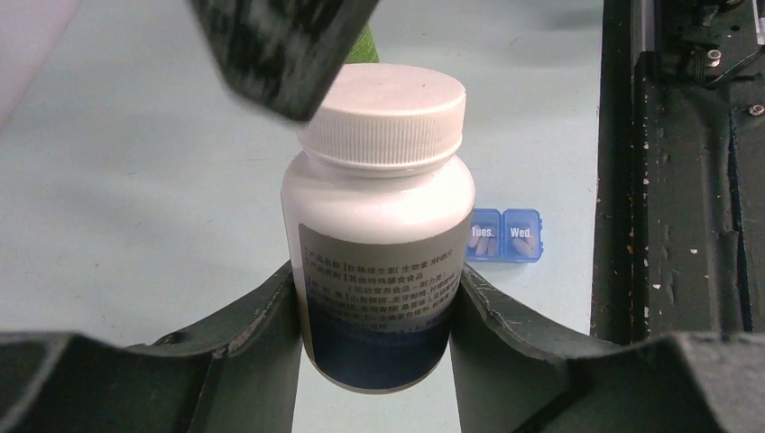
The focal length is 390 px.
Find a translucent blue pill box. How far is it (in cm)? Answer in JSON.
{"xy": [505, 234], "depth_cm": 29.4}
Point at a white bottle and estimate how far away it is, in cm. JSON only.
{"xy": [378, 188], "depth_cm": 8.4}
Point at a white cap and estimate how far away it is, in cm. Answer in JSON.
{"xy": [386, 124], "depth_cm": 7.5}
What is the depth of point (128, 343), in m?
0.350
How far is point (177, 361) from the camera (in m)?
0.052
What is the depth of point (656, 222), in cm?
29.2
